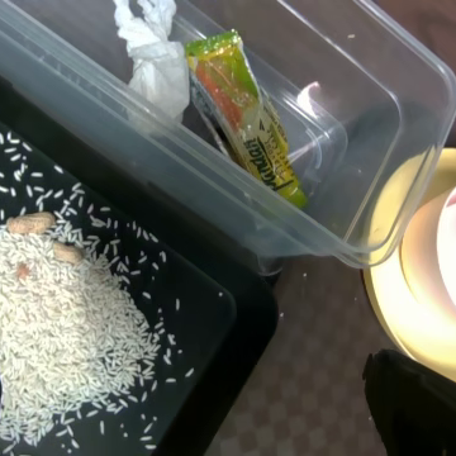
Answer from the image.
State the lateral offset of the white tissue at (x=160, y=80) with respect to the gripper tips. Left: 1.1 centimetres
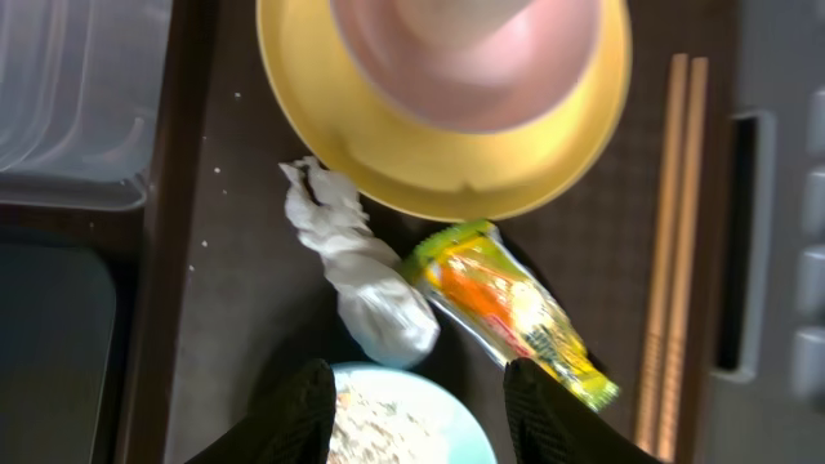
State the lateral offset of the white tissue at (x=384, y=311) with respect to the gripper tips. Left: 1.2 centimetres
